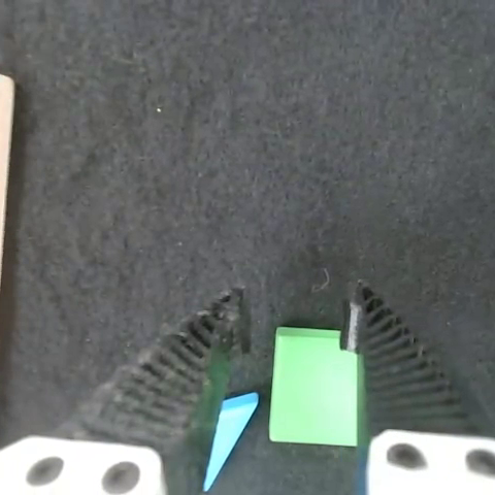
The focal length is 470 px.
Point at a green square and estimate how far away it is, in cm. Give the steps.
Position in the image: (316, 388)
Edges: (312, 444), (320, 329)
Size in pixels = √((320 - 312)² + (444 - 329)²) = 115 px
True size ≈ 3.5 cm
Depth = focal length · true size / size in pixels = 470 · 3.5 / 115 = 14.3 cm
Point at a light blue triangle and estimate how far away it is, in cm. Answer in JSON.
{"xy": [230, 423], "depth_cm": 13.9}
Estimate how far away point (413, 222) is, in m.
0.141
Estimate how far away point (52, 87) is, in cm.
13.5
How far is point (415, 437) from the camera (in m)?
0.077
